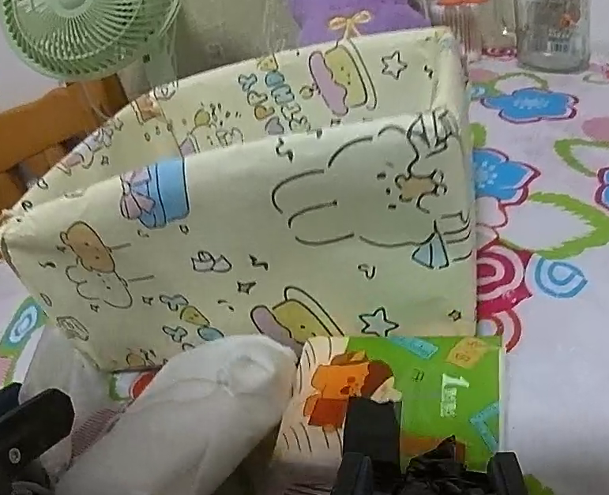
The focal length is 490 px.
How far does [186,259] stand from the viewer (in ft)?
0.565

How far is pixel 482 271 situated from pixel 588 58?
361 mm

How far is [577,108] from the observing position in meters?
0.348

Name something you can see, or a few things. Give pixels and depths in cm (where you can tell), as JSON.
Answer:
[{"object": "glass jar", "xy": [550, 10]}, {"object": "fabric box", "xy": [274, 215], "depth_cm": 15.4}, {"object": "green picture pack", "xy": [424, 381], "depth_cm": 14.4}, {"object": "white cloth roll", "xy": [195, 436], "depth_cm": 13.4}]

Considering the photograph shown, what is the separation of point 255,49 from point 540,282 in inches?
21.90

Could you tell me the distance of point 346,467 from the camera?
10.5cm

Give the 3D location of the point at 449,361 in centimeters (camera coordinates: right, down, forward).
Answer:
(4.6, 3.6, 14.8)

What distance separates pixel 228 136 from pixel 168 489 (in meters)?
0.227

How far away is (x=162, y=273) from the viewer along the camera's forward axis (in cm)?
17.8

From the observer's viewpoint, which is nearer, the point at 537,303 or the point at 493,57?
the point at 537,303

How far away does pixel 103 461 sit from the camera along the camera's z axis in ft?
0.455

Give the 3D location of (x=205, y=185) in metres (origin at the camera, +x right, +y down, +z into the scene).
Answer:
(-0.031, -0.020, 0.151)

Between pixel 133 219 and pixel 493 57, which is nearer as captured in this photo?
pixel 133 219

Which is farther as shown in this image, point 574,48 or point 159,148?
point 574,48

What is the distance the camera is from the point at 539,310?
0.185 m

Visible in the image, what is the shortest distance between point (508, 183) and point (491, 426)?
0.609ft

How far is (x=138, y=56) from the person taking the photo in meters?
0.476

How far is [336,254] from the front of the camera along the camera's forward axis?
16.1cm
